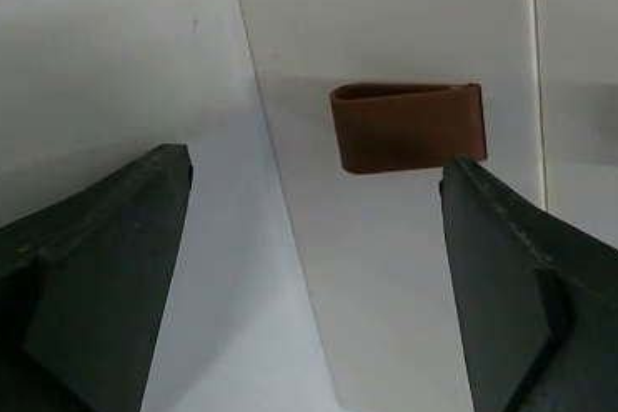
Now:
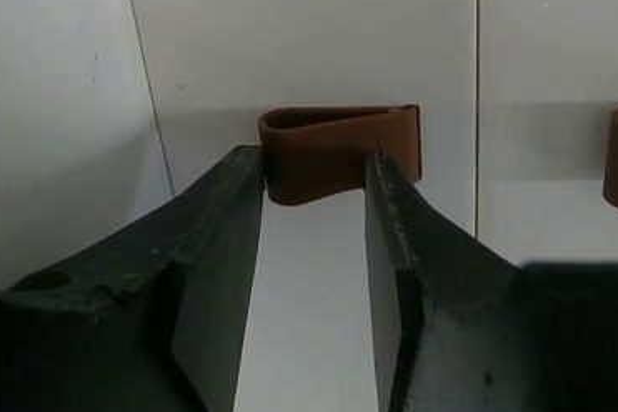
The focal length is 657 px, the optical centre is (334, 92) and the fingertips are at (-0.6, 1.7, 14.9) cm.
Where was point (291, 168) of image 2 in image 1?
[359, 139]
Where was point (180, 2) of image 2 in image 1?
out of view
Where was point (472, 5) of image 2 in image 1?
out of view
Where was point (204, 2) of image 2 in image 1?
out of view
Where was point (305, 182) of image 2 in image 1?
[374, 154]
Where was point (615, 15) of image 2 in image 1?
out of view
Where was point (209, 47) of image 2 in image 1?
[295, 21]
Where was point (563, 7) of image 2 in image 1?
out of view
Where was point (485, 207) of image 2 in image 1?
[553, 192]
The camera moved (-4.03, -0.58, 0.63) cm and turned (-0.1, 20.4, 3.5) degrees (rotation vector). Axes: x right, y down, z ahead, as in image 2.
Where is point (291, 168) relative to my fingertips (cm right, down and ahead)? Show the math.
Same point in image 1: (359, 139)
Lens distortion: small
With the camera's turn undone = (359, 139) rotated by (0.1, -20.4, -3.5) degrees = (121, 146)
Parallax in x = 121 - 291 = -170 px
Pixels from centre = 121 - 334 = -213 px
Depth = (focal length * move right - pixels from centre * move ahead) / parallax = (657 * (-4.03) - (-213) * 0.63) / (-170) = (-2647.71 - (-134.19)) / (-170) = -2513.52 / (-170) = 14.8 cm
Right of the camera = (x - centre x) * depth / focal length = (291 - 334) * 14.8 / 657 = -1.0 cm
Down from the camera = (y - centre y) * depth / focal length = (168 - 92) * 14.8 / 657 = 1.7 cm
Offset = (right, down, depth) - fingertips = (-1.0, 1.7, 14.8) - (-0.6, 1.7, 14.9) = (-0.4, 0.0, -0.1) cm
Is that point where the fingertips would close? yes
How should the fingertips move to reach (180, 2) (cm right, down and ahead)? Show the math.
Same point in image 1: out of view, so can't triangulate
Depth ~ 14.3 cm
Right of the camera = (x - centre x) * depth / focal length = (180 - 334) * 14.3 / 657 = -3.4 cm
Down from the camera = (y - centre y) * depth / focal length = (2 - 92) * 14.3 / 657 = -2.0 cm
Offset = (right, down, depth) - fingertips = (-3.4, -2.0, 14.3) - (-0.6, 1.7, 14.9) = (-2.8, -3.7, -0.6) cm
Is that point where the fingertips would close? no
